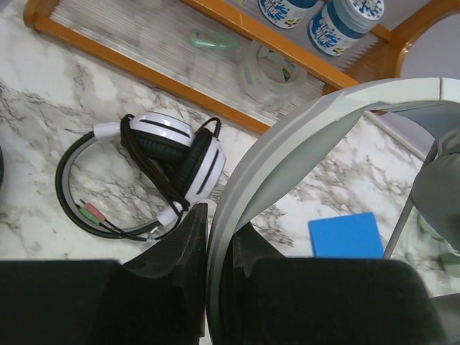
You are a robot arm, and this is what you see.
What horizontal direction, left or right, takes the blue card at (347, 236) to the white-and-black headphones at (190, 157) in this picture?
Left
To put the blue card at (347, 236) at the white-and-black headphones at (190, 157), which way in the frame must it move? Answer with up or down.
Up
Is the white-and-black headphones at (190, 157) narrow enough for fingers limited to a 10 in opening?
Yes
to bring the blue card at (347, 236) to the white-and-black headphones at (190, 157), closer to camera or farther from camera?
Closer
